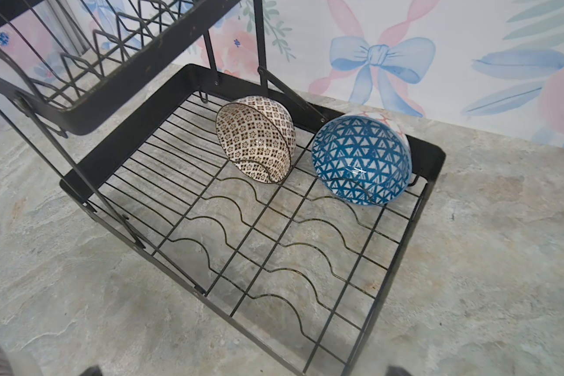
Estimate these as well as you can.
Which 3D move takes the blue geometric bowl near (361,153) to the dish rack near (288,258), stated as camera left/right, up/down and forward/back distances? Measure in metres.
Left: 0.084 meters; down: 0.119 meters; forward: 0.017 meters.
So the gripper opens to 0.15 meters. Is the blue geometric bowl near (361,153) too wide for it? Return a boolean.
False
